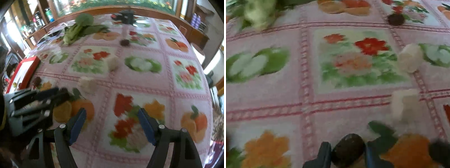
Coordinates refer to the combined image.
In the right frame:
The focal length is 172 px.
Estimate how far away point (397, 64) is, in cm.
18.7
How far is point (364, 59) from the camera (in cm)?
18.5
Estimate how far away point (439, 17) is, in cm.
26.6
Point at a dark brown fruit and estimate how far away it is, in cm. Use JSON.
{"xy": [348, 154], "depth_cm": 11.3}
